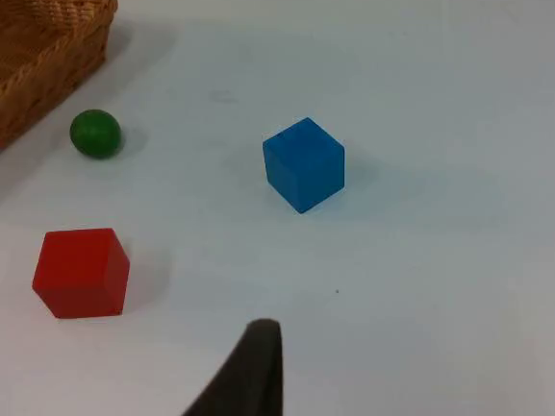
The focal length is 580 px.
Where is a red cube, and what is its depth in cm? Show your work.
Location: (82, 273)
Edges: (34, 276), (129, 271)
Apparent span = sqrt((129 - 34)^2 + (276 - 271)^2) = 95 px
Physical span: about 7.0 cm
Depth = focal length * physical span / apparent span = 580 * 7.0 / 95 = 42.7 cm
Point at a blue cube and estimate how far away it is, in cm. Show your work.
Location: (305, 162)
Edges: (284, 130), (327, 198)
Apparent span = sqrt((327 - 284)^2 + (198 - 130)^2) = 80 px
Physical span: about 6.9 cm
Depth = focal length * physical span / apparent span = 580 * 6.9 / 80 = 50.0 cm
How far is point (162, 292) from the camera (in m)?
0.46
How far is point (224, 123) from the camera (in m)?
0.58
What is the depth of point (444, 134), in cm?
55.4
